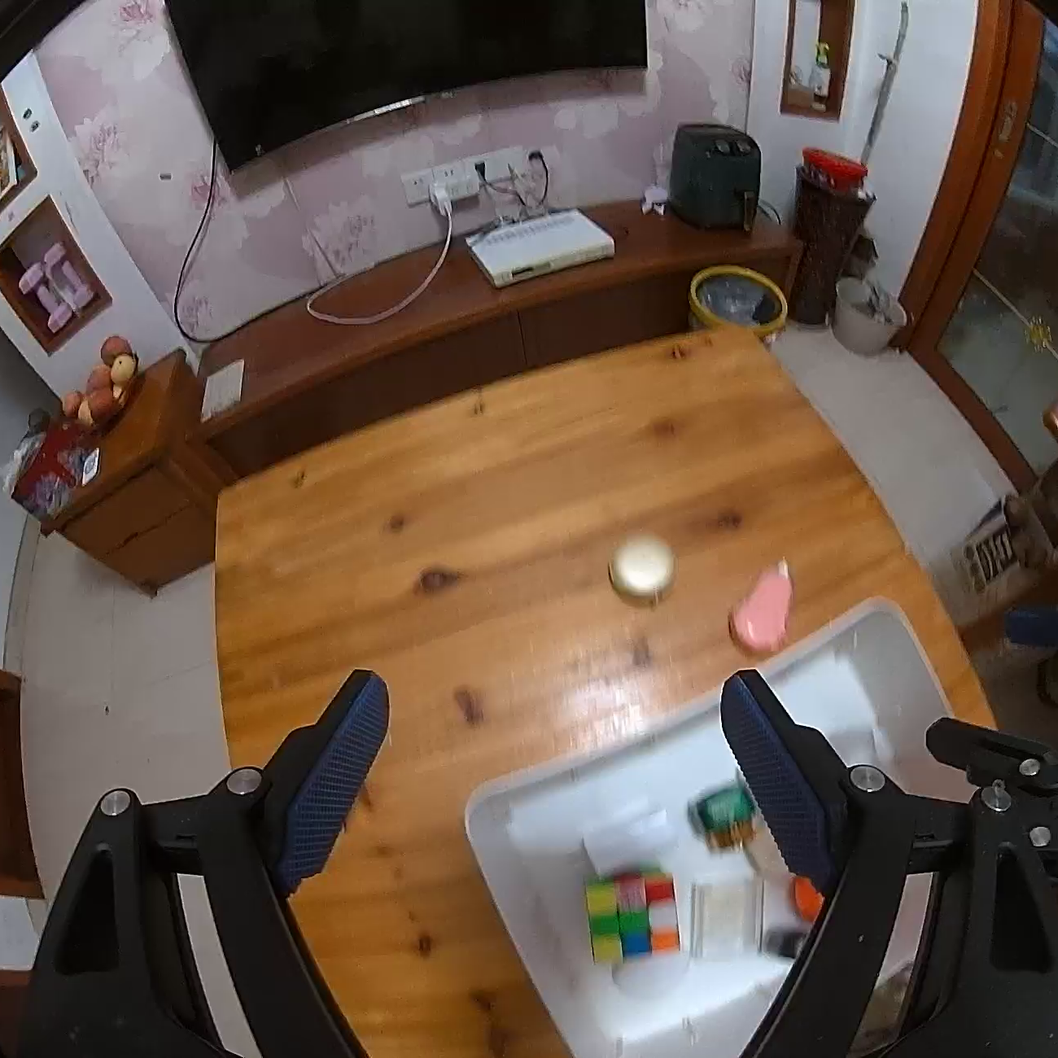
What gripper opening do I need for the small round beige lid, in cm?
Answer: 5.0 cm
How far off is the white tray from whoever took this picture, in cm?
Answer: 33.4 cm
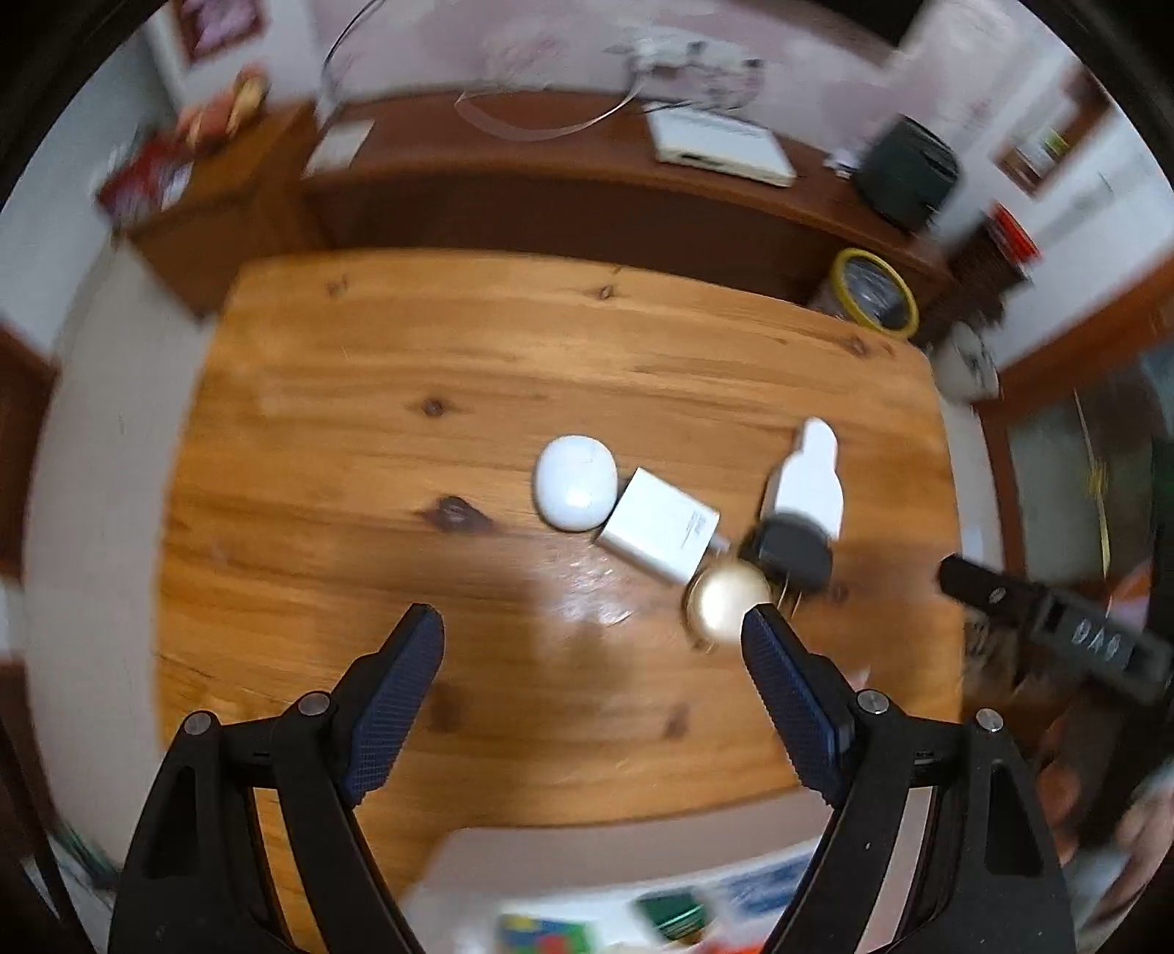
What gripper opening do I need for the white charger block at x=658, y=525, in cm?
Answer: 5.5 cm
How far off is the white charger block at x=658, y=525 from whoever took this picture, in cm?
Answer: 23.8 cm
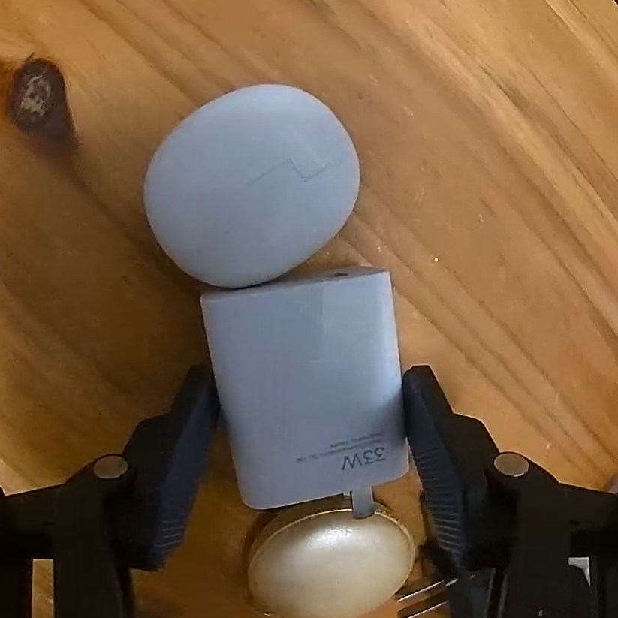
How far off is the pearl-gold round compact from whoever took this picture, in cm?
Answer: 11.4 cm
